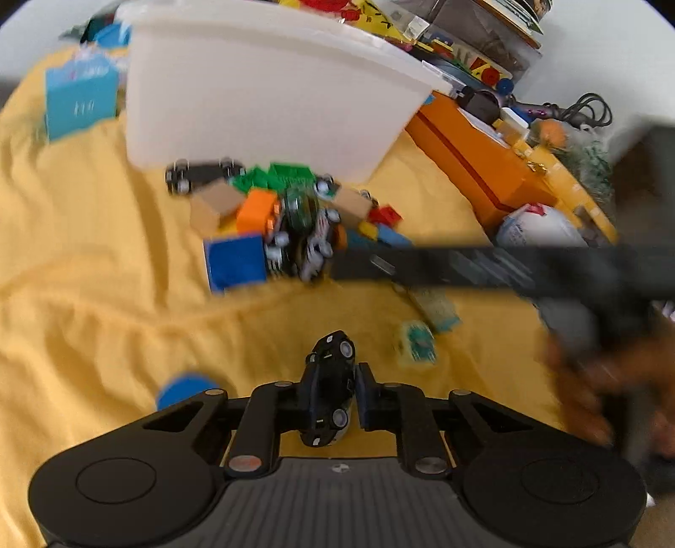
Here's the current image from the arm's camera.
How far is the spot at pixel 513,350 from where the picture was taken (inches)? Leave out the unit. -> 9.9
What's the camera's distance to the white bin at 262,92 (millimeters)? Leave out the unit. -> 183
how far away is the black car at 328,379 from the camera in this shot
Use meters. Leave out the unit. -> 0.134
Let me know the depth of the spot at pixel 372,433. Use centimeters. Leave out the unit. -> 16.3
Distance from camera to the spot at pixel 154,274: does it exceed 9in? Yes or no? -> no
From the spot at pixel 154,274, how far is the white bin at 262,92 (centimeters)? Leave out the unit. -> 14.4
